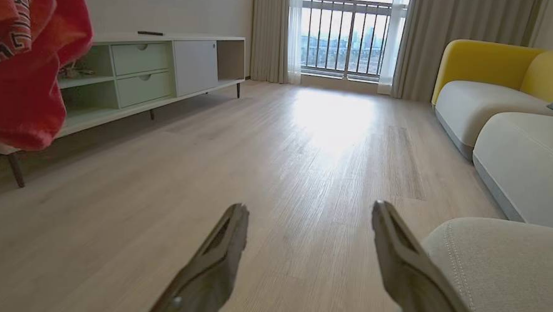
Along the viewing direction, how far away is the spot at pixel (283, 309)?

0.72m

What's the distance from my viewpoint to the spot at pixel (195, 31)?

2.56m

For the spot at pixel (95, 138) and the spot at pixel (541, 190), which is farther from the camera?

the spot at pixel (95, 138)

